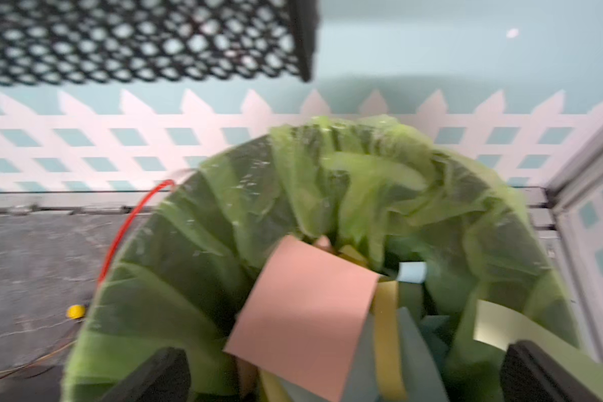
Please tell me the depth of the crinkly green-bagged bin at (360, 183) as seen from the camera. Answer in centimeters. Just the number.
20.6

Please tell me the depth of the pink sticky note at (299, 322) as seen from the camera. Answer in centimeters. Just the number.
21.7

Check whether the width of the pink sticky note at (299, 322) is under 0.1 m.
Yes.

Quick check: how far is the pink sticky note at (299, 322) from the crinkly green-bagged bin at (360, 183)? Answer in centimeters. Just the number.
9.2

